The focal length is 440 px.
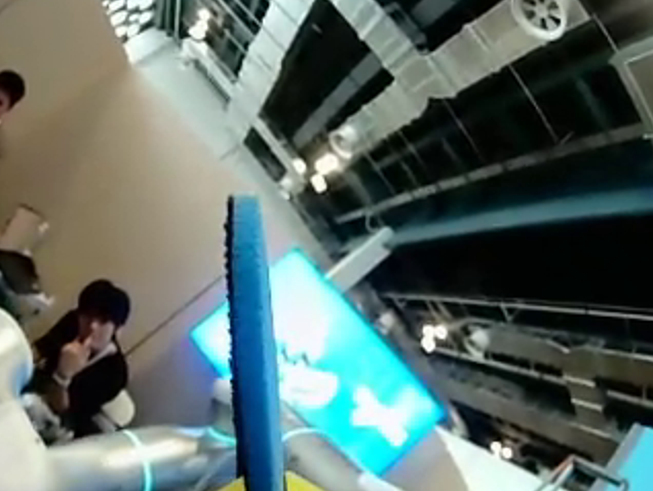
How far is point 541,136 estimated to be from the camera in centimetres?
425.4

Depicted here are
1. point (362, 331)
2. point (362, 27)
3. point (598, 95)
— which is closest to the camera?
point (362, 331)

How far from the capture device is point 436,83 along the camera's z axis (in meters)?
4.246

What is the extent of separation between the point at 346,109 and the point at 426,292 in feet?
10.662

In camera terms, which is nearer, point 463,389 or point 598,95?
point 598,95

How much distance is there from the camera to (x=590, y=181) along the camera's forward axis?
3.988 m

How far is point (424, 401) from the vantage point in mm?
1750

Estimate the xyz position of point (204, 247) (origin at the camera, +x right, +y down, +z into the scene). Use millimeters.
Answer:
(-611, 4, 2130)

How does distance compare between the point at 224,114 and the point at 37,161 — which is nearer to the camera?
the point at 37,161

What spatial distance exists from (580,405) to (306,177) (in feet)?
18.972

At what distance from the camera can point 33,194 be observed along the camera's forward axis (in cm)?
192.4

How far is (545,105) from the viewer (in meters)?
3.993

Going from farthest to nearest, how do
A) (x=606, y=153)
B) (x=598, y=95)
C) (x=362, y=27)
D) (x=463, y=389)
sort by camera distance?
(x=463, y=389) > (x=362, y=27) > (x=606, y=153) > (x=598, y=95)

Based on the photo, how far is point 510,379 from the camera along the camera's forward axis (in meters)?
6.528

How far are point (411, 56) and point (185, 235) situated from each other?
3.317 metres

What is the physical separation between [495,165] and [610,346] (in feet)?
8.980

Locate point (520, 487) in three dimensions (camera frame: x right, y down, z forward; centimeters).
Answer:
(140.4, 159.7, 245.7)

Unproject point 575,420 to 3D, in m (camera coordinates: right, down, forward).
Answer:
(3.892, 2.455, 5.455)

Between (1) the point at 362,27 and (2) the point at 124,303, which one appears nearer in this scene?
(2) the point at 124,303

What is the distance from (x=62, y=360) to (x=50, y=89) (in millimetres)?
1614

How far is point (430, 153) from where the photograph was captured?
582.6cm

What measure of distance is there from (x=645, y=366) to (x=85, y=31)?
246.94 inches

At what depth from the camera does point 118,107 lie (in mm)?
2177
